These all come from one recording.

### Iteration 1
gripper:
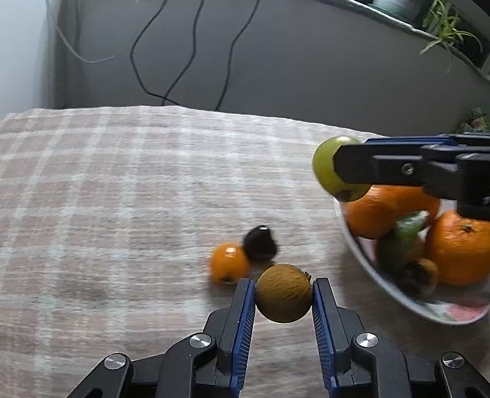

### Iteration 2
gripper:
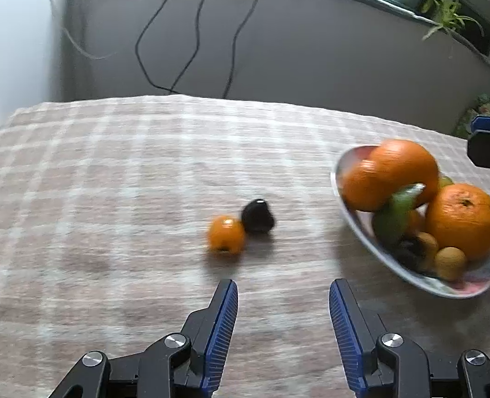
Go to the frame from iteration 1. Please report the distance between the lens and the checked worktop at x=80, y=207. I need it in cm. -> 19.9

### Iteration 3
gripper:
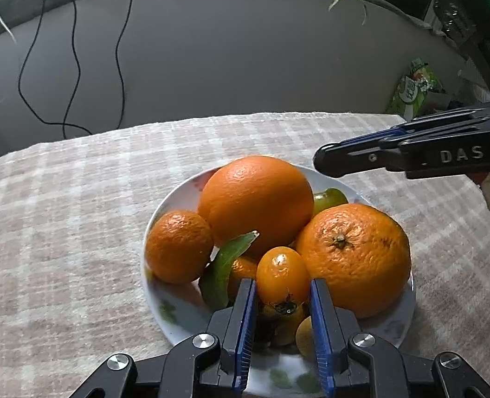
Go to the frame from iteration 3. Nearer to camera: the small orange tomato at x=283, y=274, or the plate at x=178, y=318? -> small orange tomato
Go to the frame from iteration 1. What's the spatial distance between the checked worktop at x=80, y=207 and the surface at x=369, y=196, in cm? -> 21.7
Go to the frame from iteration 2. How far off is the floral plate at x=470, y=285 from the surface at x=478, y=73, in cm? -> 90.0
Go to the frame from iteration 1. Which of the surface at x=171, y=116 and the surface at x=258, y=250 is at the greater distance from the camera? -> surface at x=171, y=116
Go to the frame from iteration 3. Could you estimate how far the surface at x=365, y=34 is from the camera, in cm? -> 62.2
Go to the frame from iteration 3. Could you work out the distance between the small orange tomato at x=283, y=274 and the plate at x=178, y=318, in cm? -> 6.4
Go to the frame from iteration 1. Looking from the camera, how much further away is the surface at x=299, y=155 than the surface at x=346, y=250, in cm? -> 8.9
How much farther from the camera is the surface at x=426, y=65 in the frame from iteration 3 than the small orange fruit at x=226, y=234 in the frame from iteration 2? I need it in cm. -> 52.4
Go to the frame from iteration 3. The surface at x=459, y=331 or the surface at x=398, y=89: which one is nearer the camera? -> surface at x=459, y=331
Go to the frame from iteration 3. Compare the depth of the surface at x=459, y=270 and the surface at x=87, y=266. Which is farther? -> surface at x=459, y=270
